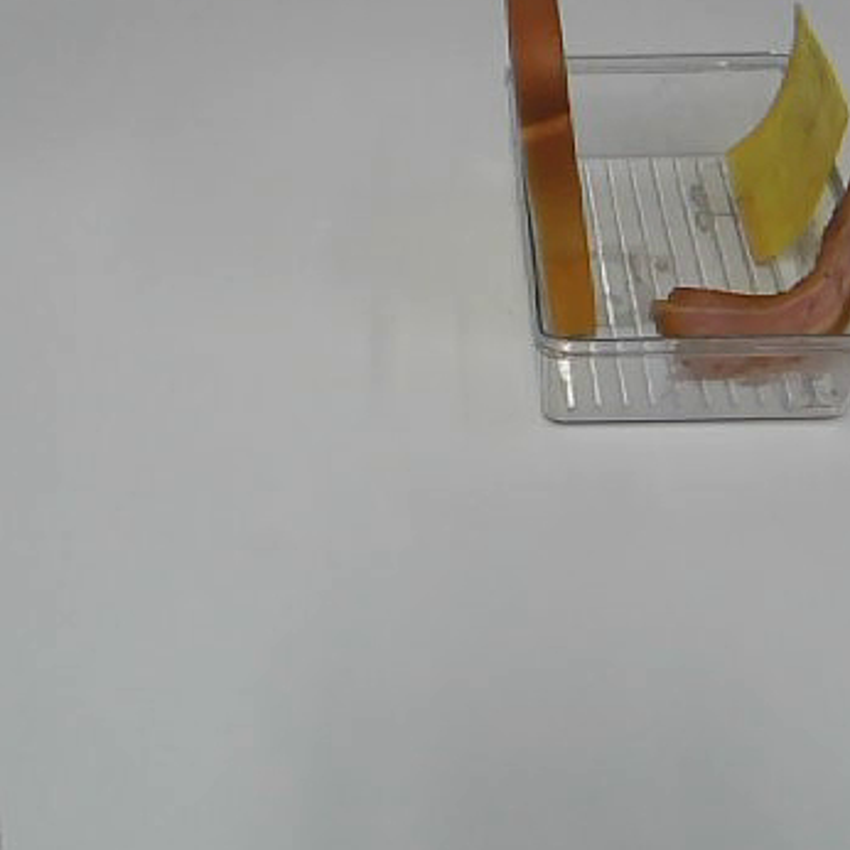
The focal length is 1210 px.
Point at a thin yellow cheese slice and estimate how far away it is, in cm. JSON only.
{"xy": [779, 165], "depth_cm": 55.0}
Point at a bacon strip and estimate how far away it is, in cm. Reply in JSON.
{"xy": [819, 308], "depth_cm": 49.7}
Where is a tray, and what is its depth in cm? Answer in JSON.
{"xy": [659, 119], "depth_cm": 58.2}
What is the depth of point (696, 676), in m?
0.41
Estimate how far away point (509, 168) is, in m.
0.59
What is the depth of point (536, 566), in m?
0.44
